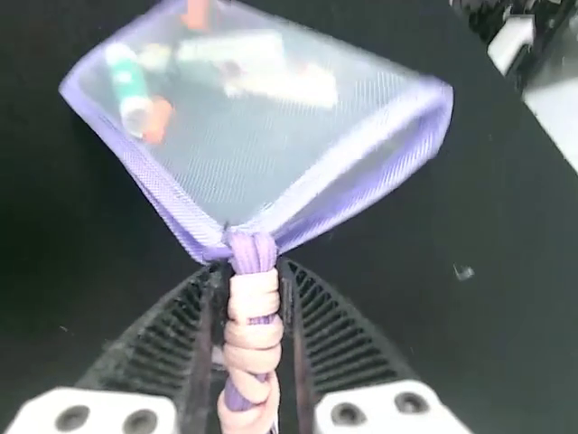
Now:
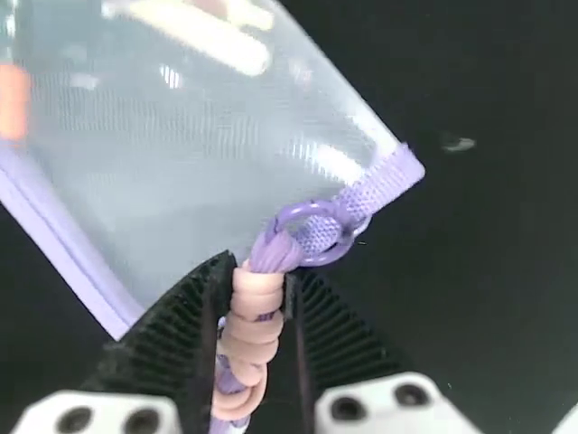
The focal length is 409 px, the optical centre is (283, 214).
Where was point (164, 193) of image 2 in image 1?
hidden
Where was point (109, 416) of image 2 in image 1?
on the gripper
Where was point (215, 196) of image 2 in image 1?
hidden
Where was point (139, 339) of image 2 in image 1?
on the gripper
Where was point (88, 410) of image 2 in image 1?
on the gripper
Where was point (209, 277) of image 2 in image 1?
on the gripper
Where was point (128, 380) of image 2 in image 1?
on the gripper
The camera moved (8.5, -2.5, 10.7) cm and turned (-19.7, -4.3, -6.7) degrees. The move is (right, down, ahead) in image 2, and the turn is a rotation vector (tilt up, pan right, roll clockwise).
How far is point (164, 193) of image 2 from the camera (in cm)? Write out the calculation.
Same point in image 1: hidden, so can't triangulate
Estimated depth ≈ 19.2 cm
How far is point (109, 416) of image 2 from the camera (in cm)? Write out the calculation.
Same point in image 1: it moves with the camera, so can't triangulate
Estimated depth ≈ 7.5 cm
